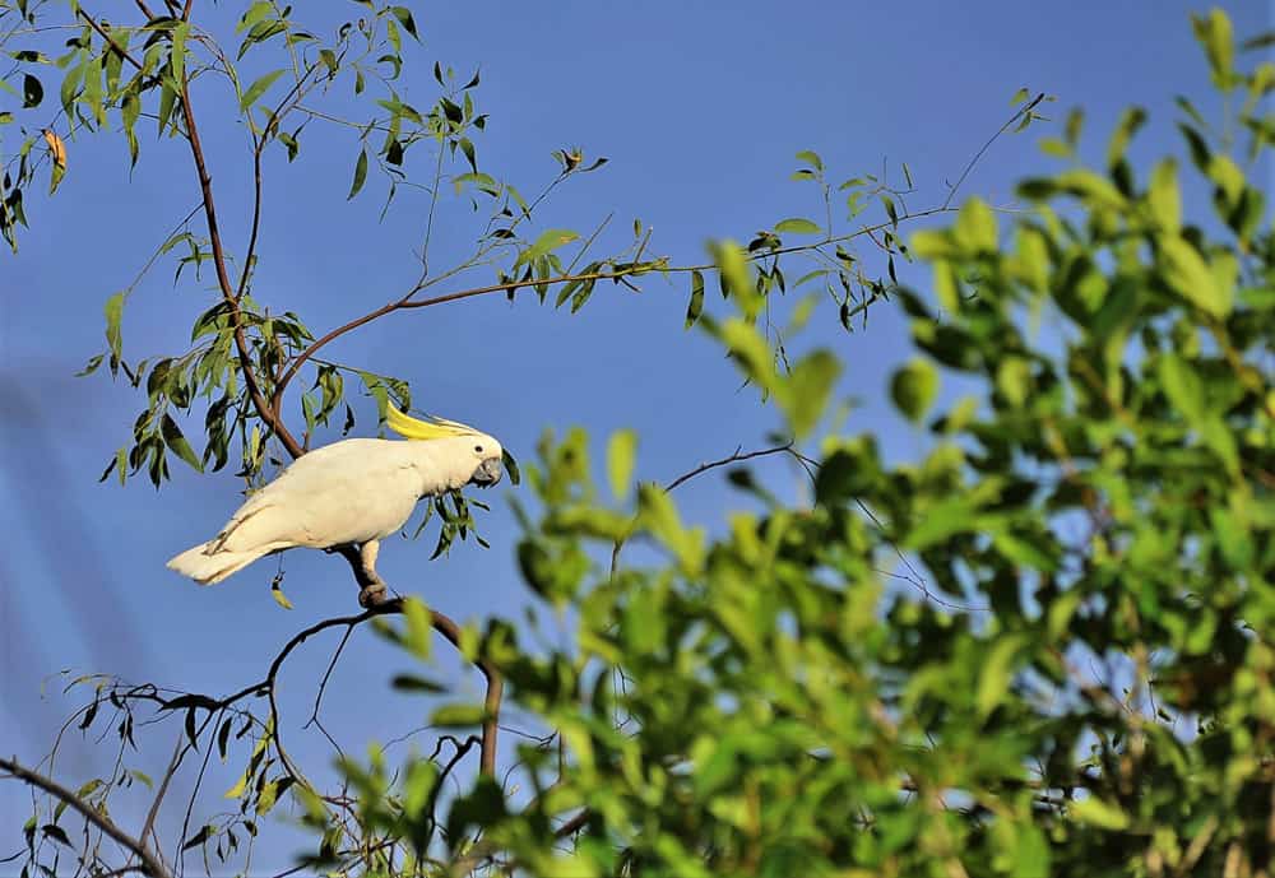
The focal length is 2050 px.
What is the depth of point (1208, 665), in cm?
151.4
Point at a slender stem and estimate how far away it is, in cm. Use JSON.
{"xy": [227, 284], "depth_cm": 267.8}
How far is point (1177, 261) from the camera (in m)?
1.43
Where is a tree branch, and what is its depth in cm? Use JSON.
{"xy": [565, 278], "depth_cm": 266.9}
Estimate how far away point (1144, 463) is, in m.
1.44
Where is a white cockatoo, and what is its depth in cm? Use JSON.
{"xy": [349, 497], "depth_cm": 268.0}
